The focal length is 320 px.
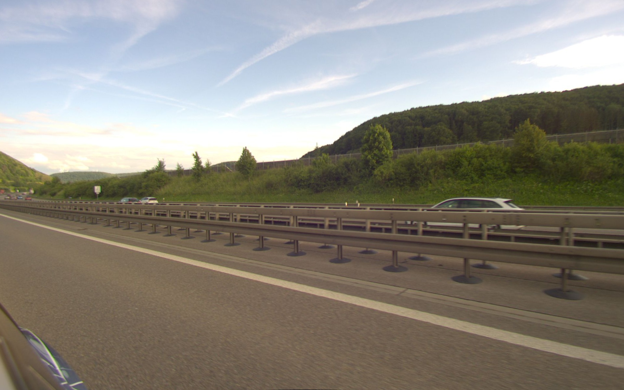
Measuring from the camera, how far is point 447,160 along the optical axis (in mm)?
39514

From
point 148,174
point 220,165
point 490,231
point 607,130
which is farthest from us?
point 148,174

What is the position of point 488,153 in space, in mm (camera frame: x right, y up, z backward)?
(20392, 4443, -36474)

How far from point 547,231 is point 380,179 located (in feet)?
111

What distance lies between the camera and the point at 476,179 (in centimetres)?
3506

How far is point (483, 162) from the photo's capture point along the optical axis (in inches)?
1431

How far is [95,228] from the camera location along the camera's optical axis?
16.3m

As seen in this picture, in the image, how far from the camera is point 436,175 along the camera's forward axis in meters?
39.1

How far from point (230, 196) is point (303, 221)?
4652 cm

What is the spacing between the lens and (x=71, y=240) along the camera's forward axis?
38.0ft

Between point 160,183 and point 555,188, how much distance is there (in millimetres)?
69578

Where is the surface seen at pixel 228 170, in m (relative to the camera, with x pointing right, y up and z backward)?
(-15.62, 4.61, -64.37)

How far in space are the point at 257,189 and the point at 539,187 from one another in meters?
37.3

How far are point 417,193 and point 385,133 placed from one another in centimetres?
931

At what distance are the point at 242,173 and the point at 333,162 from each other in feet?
58.0

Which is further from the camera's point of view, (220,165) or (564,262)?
(220,165)

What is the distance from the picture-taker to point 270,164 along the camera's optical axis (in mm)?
60291

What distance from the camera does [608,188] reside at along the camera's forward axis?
28573 millimetres

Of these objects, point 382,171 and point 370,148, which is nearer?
point 382,171

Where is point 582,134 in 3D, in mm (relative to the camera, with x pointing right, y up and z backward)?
(30110, 6280, -35439)

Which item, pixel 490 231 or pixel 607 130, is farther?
pixel 607 130

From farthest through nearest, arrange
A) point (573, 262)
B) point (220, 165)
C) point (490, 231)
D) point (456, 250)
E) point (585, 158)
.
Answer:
point (220, 165), point (585, 158), point (490, 231), point (456, 250), point (573, 262)

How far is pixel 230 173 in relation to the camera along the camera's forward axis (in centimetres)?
6352
